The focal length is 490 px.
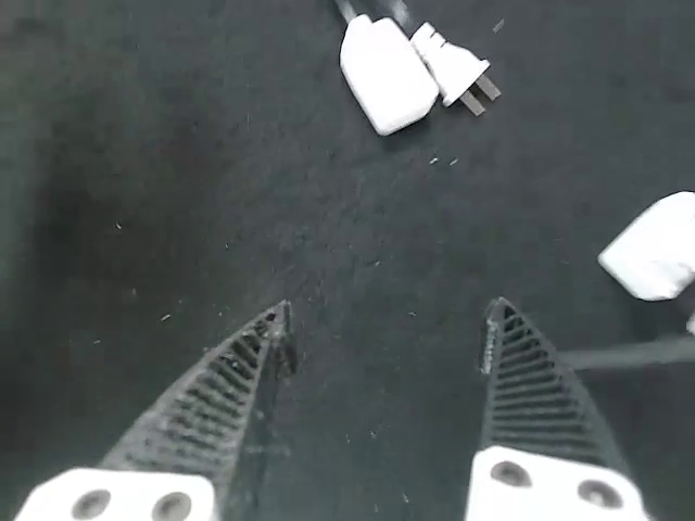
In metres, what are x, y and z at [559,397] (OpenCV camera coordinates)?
(0.042, 0.028, 0.095)

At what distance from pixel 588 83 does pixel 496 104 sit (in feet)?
0.165

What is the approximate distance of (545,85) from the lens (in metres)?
0.256

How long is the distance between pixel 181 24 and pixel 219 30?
1.9 cm

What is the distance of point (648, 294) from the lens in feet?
0.749

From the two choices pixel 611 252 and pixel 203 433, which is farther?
pixel 611 252

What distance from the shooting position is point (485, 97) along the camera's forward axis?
253 mm

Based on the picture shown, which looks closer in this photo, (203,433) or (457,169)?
(203,433)

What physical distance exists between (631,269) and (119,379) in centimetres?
23.8

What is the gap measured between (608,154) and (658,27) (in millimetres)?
81

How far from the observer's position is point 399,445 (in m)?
0.224

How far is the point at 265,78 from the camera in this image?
9.80 inches

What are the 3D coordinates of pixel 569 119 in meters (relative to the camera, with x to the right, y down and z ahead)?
(0.116, -0.068, 0.253)

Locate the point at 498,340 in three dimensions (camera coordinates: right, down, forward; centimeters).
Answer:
(3.6, 2.0, 11.4)

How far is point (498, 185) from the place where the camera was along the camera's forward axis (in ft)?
0.806

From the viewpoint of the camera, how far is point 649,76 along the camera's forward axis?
0.259m

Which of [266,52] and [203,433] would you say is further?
[266,52]

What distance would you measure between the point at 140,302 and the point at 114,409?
4.9 centimetres

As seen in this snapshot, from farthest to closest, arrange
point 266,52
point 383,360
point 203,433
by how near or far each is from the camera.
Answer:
point 266,52
point 383,360
point 203,433

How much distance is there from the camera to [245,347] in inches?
4.50

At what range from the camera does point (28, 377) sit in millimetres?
221

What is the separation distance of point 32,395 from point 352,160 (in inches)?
7.17

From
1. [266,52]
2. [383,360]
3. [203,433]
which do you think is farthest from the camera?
[266,52]
